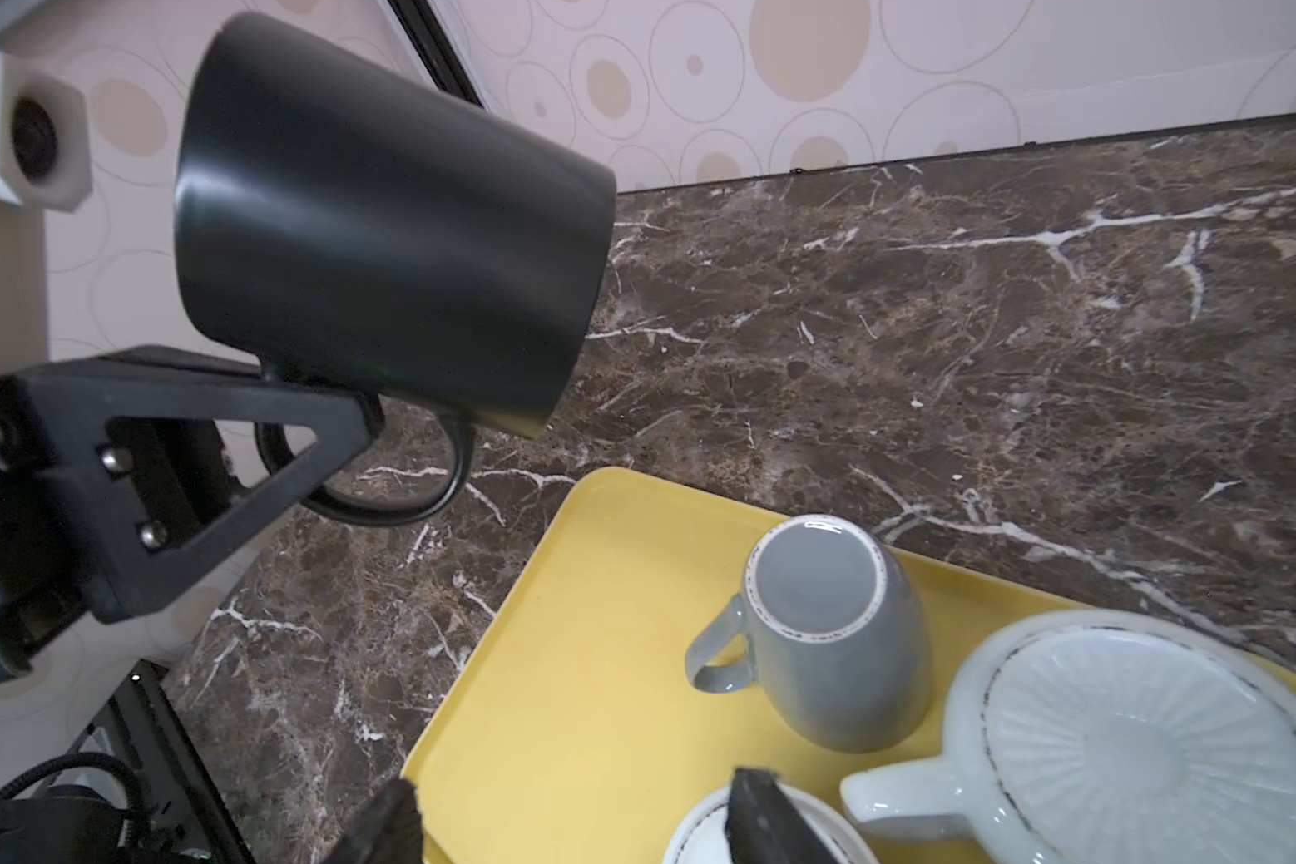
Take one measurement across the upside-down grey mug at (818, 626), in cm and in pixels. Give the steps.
True size ≈ 8.4 cm
Edge pixels: (741, 590), (928, 677)
Apparent size = √((928 − 741)² + (677 − 590)²) = 206 px
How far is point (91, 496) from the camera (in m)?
0.15
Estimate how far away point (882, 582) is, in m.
0.21
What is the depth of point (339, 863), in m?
0.07
